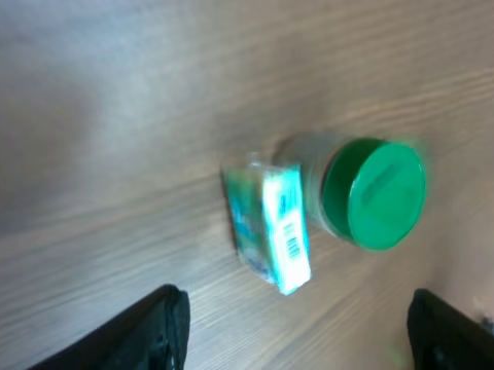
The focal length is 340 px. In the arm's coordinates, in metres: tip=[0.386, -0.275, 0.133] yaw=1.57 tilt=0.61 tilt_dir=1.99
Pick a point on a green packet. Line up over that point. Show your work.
Green packet: pixel (263, 186)
Where the gripper would land: (173, 198)
Gap right in the image ~ 0.038 m
Gap up in the image ~ 0.013 m
Image right, in the arm's axes = (cos(yaw), sin(yaw)) = (cos(1.57), sin(1.57)) = (0.001, 1.000)
Image up, in the arm's axes = (-sin(yaw), cos(yaw)) = (-1.000, 0.001)
Move = gap right * image right + gap up * image up = 0.038 * (0.001, 1.000) + 0.013 * (-1.000, 0.001) = (-0.013, 0.038) m
New position = tip + move = (0.386, -0.275) + (-0.013, 0.038) = (0.373, -0.237) m
Distance to move = sqrt((-0.013)**2 + 0.038**2) = 0.040 m
Already lined up (within 0.02 m)? 0.040 >= 0.02, so no
